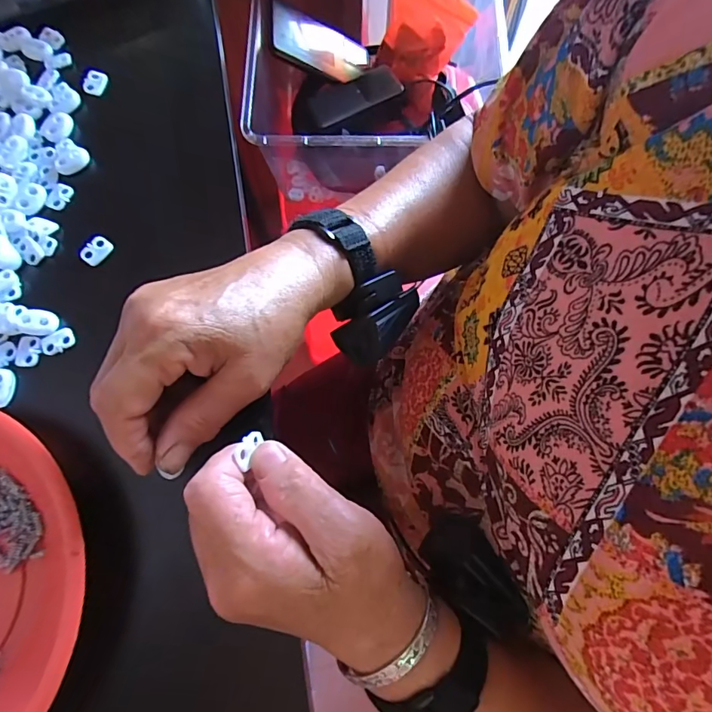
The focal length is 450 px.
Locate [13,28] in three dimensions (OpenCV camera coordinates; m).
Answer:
(-0.249, -0.239, 0.326)

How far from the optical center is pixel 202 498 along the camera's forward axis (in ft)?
0.581

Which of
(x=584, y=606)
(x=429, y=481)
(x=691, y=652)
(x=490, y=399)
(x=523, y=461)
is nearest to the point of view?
(x=691, y=652)

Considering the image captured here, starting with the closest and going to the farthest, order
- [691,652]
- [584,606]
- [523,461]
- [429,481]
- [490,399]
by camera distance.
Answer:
[691,652] → [584,606] → [523,461] → [490,399] → [429,481]

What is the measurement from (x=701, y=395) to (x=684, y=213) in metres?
0.062

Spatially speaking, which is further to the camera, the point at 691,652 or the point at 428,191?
the point at 428,191

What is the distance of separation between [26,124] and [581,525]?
408 mm

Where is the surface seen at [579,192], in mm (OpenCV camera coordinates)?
(91, -66, 181)

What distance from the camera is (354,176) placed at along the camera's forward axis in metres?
0.601

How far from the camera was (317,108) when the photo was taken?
1.960 feet

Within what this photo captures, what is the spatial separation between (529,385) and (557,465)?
3.5 cm

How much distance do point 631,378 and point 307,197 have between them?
530 mm

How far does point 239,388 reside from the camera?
21.7 cm

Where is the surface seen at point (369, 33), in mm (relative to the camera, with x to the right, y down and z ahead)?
(20, -464, 644)

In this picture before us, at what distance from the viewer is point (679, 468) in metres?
0.148

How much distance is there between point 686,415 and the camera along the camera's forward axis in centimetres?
15.0

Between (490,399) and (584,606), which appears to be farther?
(490,399)

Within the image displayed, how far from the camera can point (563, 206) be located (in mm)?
188

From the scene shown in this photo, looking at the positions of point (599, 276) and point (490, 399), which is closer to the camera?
point (599, 276)

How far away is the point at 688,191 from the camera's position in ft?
0.499

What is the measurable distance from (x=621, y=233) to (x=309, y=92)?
21.64 inches

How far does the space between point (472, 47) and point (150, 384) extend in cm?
67.4

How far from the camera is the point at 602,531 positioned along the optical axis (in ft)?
0.558
